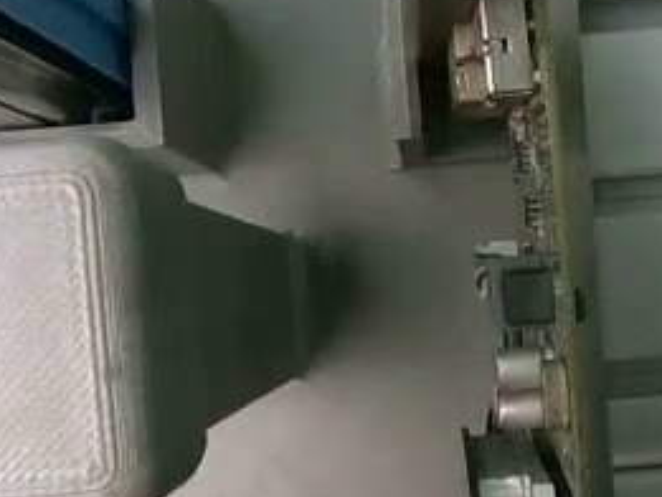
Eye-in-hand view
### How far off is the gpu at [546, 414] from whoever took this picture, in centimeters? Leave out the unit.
14.1

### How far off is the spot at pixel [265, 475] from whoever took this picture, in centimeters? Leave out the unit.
21.3

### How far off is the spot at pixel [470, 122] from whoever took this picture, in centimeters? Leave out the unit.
20.1

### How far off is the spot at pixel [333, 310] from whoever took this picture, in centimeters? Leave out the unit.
21.3

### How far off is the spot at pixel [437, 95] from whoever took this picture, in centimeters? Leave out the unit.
18.4

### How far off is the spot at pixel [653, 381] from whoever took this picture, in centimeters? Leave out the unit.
20.9

